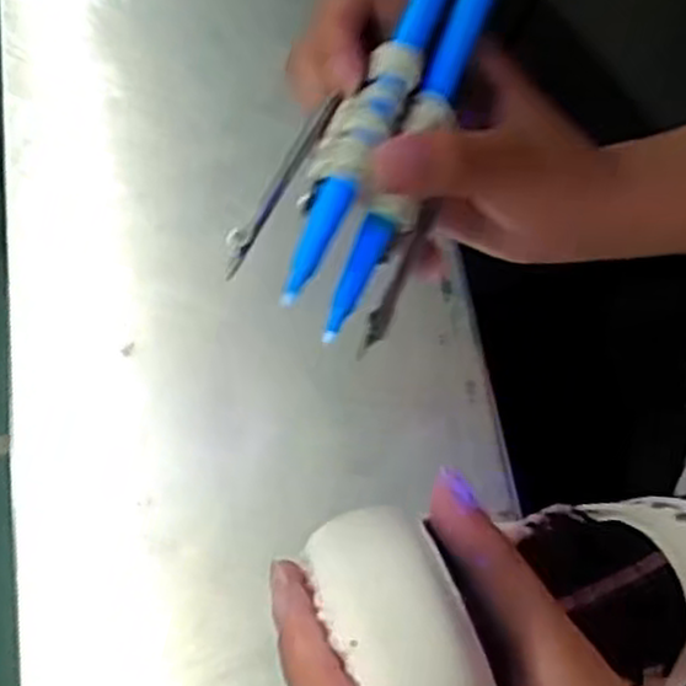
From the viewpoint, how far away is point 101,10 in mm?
528

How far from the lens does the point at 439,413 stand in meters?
0.44

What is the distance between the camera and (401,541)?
0.21 metres

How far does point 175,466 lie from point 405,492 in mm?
109

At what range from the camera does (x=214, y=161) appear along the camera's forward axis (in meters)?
0.50

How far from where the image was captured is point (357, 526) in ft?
0.72

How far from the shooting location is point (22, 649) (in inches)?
17.12

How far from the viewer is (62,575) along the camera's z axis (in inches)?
17.45

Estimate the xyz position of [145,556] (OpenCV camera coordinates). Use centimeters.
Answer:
(-9.2, 9.9, 44.0)

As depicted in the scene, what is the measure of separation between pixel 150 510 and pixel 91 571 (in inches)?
1.50

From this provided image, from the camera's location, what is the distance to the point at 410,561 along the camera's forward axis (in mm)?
205

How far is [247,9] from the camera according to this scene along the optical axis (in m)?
0.53

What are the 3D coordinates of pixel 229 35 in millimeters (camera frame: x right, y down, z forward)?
(-64, -173, 520)

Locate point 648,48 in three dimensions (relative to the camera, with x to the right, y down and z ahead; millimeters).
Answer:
(288, -279, 874)

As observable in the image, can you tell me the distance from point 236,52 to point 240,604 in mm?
295

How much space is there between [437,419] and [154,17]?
27.8cm
